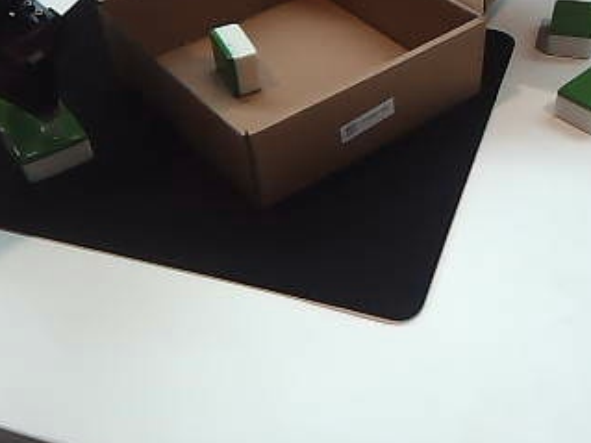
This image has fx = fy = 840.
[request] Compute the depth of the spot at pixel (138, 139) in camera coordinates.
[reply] Looks like 577 millimetres.
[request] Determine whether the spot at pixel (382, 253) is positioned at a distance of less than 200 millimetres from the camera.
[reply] No.
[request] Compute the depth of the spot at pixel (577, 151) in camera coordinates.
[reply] Its depth is about 529 millimetres.
